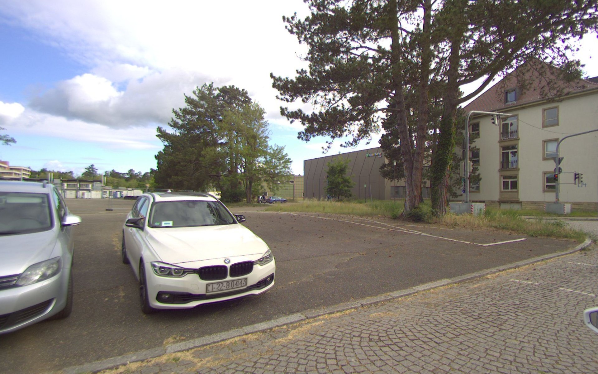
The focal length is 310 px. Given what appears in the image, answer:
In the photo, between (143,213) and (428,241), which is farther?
(428,241)

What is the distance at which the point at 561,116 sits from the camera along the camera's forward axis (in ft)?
109

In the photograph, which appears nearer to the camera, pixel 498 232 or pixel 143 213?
pixel 143 213

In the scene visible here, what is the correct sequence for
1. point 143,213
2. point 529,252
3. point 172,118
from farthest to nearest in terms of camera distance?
1. point 172,118
2. point 529,252
3. point 143,213

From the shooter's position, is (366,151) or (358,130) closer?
(358,130)

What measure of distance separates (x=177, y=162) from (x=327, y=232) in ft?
120

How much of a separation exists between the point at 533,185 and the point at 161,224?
138ft

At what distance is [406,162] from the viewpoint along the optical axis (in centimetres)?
1649

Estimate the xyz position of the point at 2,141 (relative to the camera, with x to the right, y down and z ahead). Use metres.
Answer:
(-11.72, -1.80, 12.02)

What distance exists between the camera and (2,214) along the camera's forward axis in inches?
209

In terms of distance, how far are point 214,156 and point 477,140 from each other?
117 feet

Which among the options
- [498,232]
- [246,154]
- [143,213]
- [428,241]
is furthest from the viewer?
[246,154]

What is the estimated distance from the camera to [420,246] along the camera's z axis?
8.64 m

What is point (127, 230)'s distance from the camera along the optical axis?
509cm

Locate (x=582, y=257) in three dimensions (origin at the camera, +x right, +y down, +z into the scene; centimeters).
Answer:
(716, 167, 781)

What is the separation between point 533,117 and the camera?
35.5m

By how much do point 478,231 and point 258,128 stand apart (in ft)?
117

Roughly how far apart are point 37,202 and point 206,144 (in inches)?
1782

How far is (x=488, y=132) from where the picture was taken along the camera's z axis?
130 ft

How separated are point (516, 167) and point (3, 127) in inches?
1774

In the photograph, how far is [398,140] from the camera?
55.0ft

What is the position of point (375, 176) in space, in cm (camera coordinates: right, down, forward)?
(1367, -232, 5658)

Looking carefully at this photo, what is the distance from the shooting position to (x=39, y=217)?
4748mm
